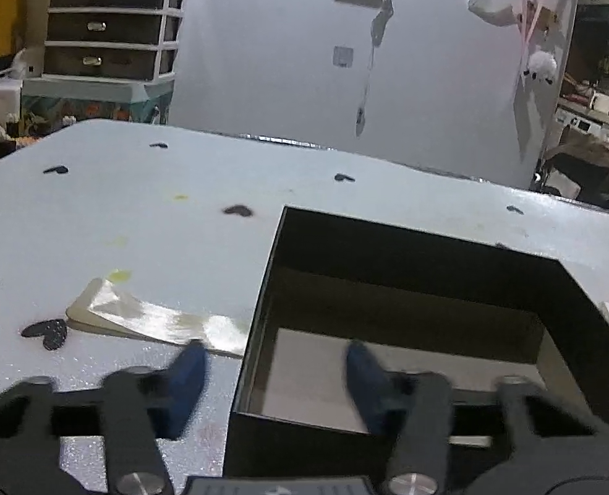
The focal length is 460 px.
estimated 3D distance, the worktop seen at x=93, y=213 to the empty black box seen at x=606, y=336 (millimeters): 402
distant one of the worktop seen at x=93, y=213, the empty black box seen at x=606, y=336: worktop
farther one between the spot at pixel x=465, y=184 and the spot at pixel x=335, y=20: spot at pixel x=335, y=20
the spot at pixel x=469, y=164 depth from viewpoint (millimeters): 1299
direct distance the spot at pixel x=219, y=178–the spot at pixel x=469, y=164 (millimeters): 996
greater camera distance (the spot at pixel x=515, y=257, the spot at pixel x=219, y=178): spot at pixel x=219, y=178
